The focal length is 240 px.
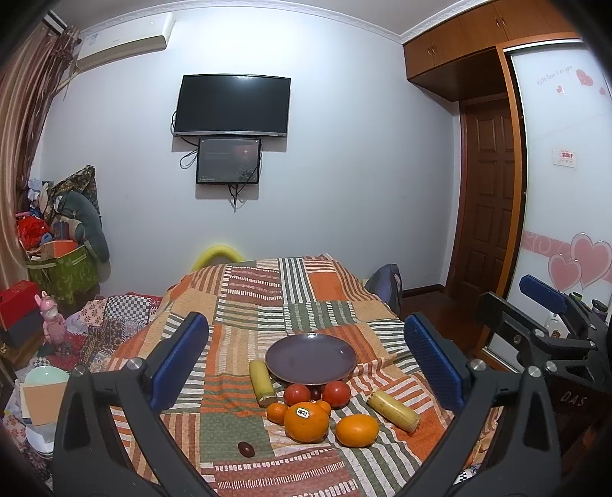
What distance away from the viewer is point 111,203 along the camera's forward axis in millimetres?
1160

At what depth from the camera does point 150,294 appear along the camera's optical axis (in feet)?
4.558

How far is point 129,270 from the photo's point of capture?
130.2 centimetres

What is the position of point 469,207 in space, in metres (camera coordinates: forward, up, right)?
(1.821, 0.370, 1.541)

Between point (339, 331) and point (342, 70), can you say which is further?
point (342, 70)

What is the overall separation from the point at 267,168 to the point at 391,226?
3.555ft

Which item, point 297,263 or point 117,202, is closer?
point 297,263

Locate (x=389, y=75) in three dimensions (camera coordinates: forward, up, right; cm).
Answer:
(151.7, 145.5, 69.6)

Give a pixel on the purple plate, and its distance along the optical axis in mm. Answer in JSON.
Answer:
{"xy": [312, 338], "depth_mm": 538}

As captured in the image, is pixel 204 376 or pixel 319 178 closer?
pixel 204 376

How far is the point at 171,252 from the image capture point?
1385 mm

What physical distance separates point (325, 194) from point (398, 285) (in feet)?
2.820

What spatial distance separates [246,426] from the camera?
27.6 centimetres

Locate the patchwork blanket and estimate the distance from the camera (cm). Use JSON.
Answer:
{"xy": [245, 302], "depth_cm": 67.5}

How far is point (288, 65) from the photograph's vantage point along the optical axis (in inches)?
51.19

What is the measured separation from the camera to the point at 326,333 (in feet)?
1.921

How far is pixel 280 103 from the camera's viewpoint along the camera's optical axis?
1.306 m

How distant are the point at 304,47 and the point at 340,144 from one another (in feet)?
2.771

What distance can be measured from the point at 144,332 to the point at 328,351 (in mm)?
431
